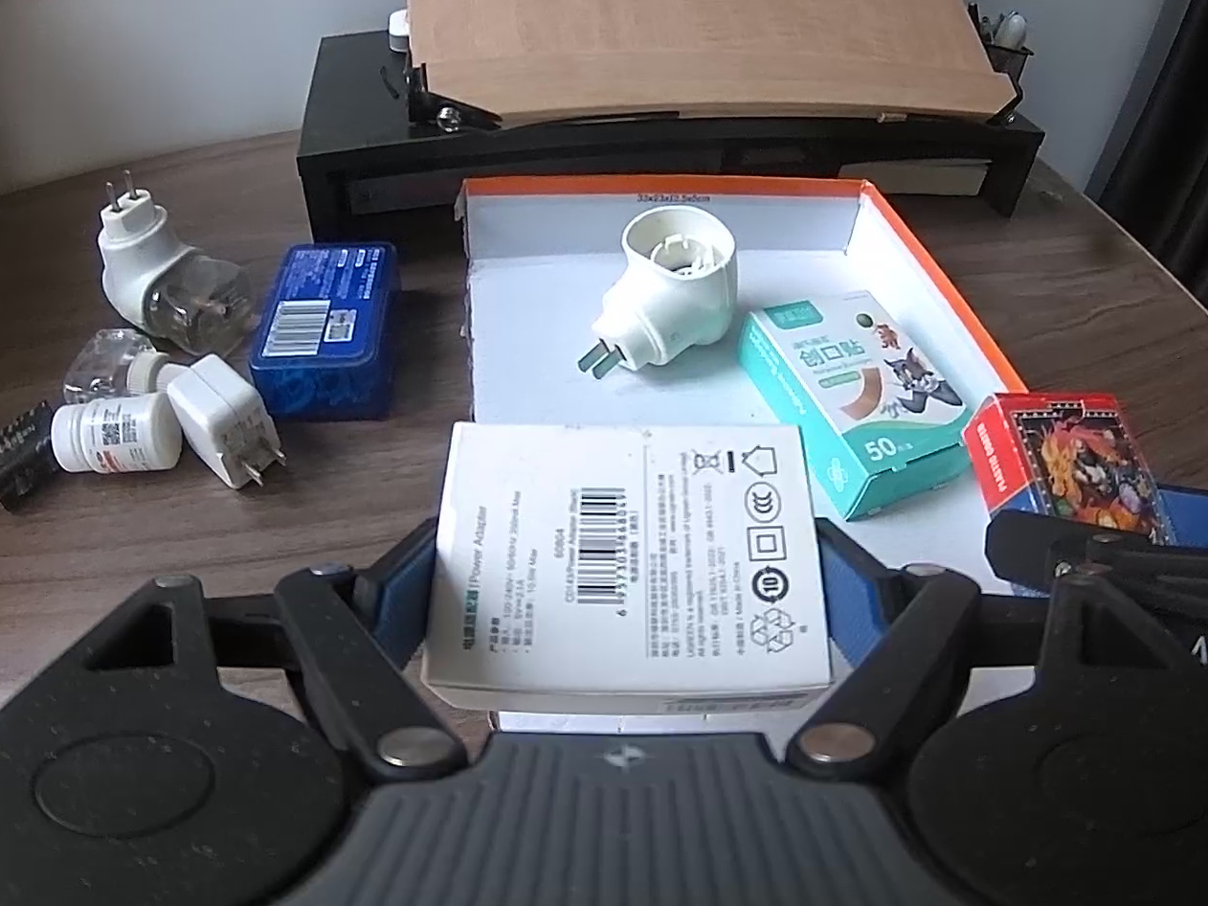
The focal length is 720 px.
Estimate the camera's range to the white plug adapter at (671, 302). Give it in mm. approximately 300 mm
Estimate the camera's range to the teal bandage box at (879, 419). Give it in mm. approximately 278 mm
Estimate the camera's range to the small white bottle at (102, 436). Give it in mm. approximately 237 mm
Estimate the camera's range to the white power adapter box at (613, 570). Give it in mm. approximately 128 mm
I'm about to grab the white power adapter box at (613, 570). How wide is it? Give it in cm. approximately 7.2 cm
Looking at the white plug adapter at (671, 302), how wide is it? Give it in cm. approximately 5.4 cm
